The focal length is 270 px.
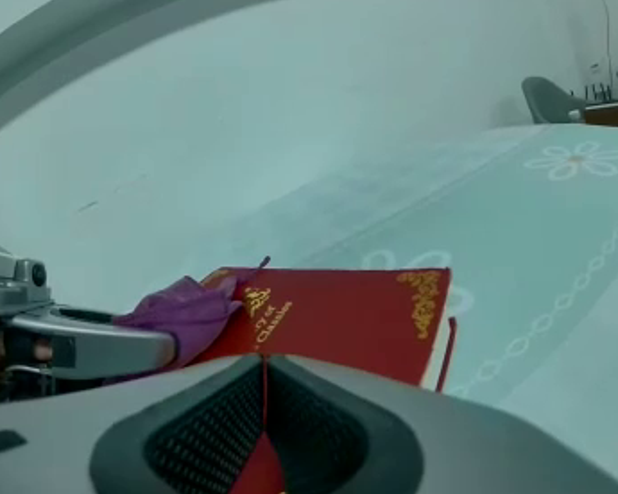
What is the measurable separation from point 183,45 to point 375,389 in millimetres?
849

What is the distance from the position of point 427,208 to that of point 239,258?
1.064 ft

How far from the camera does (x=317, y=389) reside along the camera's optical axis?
0.08 m

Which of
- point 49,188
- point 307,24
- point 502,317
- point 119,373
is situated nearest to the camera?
point 119,373

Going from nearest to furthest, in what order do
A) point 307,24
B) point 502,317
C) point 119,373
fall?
point 119,373
point 502,317
point 307,24

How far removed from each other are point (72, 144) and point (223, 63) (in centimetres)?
48.3

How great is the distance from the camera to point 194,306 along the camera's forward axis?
183mm

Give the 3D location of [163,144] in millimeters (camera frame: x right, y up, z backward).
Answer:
(-391, 277, -633)

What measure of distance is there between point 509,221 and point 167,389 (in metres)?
0.34

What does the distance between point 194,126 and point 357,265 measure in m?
0.61

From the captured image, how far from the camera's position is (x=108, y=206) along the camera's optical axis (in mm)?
622

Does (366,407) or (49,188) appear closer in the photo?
(366,407)

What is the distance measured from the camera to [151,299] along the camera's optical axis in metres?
0.18

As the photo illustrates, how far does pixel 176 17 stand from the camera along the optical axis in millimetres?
535

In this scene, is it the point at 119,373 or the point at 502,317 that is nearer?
the point at 119,373

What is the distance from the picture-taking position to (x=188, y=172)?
0.68 metres

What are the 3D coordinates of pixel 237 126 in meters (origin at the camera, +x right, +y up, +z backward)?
(-0.197, 0.340, -0.693)

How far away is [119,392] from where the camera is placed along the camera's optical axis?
0.213 feet

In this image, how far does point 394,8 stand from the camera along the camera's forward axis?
0.76m

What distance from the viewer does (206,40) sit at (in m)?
0.59

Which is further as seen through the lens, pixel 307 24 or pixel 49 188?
pixel 307 24

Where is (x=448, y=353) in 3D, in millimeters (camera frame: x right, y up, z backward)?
(96, -73, -175)

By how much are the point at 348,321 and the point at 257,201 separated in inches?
25.77
